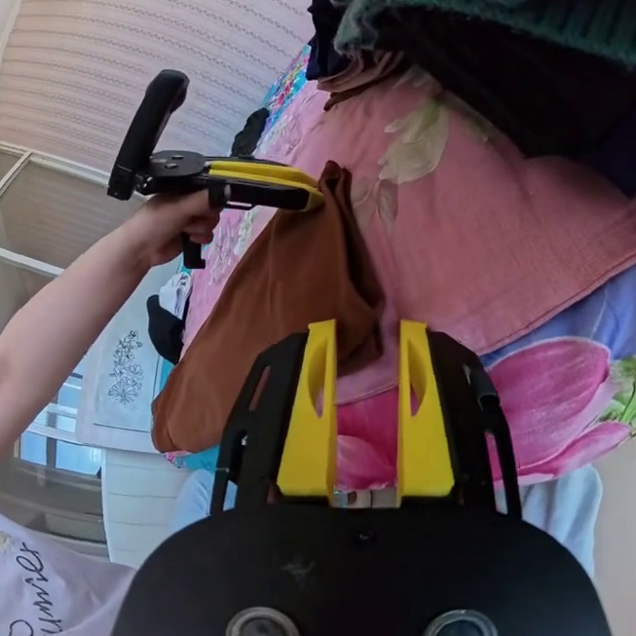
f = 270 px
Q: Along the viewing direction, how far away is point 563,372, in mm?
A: around 111 millimetres
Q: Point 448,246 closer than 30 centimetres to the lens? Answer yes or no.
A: yes
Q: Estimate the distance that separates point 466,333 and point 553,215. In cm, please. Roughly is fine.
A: around 9 centimetres
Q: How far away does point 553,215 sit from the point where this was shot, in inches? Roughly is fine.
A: around 4 inches
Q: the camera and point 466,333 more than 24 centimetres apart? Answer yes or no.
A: no
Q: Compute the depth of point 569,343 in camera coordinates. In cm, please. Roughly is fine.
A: around 11 centimetres
